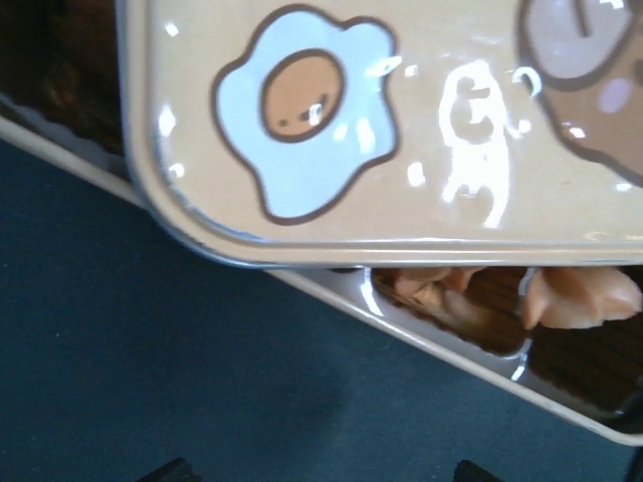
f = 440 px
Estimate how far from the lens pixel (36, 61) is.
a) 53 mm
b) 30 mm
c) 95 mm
c
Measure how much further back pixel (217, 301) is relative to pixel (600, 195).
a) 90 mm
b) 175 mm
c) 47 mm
c
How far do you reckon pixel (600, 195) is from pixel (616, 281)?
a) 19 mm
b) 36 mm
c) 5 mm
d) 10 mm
b
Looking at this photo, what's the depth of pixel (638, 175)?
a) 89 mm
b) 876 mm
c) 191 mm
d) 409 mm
a
